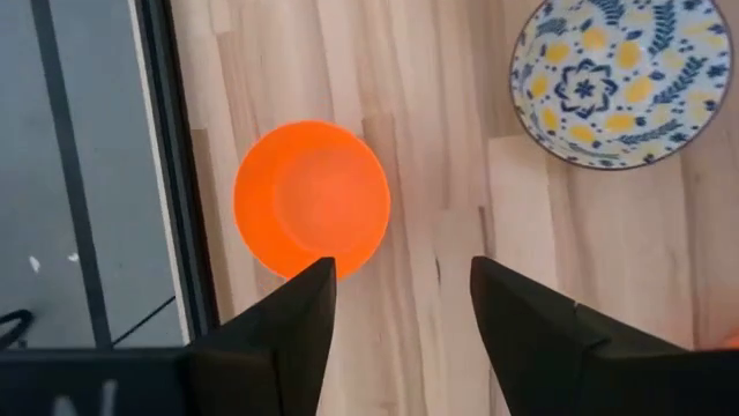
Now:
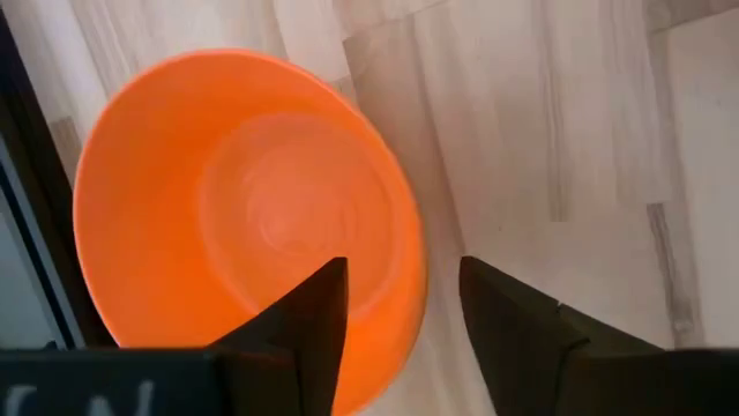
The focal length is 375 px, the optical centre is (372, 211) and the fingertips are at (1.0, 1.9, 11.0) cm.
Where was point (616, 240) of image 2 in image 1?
[466, 220]
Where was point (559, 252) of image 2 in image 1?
[444, 224]
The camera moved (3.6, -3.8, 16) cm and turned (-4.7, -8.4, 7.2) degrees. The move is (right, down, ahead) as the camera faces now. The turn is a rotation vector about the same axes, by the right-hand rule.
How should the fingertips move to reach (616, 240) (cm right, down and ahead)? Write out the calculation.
In image 1: (466, 220)
Lens distortion: small
Corrected for the turn = (466, 220) rotated by (4.7, 8.4, -7.2) degrees = (526, 173)
Shift in x = 526 - 616 = -90 px
Pixels from centre = 526 - 372 = 154 px
Depth = (focal length · move right - pixels from centre · move ahead) / shift = (375 · 3.6 - 154 · 16) / (-90) = (1350 - 2464) / (-90) = -1114 / (-90) = 12.4 cm
Right of the camera = (x - centre x) · depth / focal length = (616 - 372) · 12.4 / 375 = 8.1 cm
Down from the camera = (y - centre y) · depth / focal length = (240 - 211) · 12.4 / 375 = 1.0 cm
From the fingertips = (right, down, depth) - fingertips = (8.1, 1.0, 12.4) - (1.0, 1.9, 11.0) = (7.1, -0.9, 1.4) cm
Between the fingers? no
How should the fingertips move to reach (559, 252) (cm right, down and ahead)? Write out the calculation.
In image 1: (444, 224)
Lens distortion: small
Corrected for the turn = (444, 224) rotated by (4.7, 8.4, -7.2) degrees = (502, 180)
Shift in y = 180 - 252 = -72 px
Pixels from centre = 180 - 211 = -31 px
Depth = (focal length · move down - pixels from centre · move ahead) / shift = (375 · (-3.8) - (-31) · 16) / (-72) = (-1425 - (-496)) / (-72) = -929 / (-72) = 12.9 cm
Right of the camera = (x - centre x) · depth / focal length = (559 - 372) · 12.9 / 375 = 6.4 cm
Down from the camera = (y - centre y) · depth / focal length = (252 - 211) · 12.9 / 375 = 1.4 cm
From the fingertips = (right, down, depth) - fingertips = (6.4, 1.4, 12.9) - (1.0, 1.9, 11.0) = (5.4, -0.5, 1.9) cm
Between the fingers? no
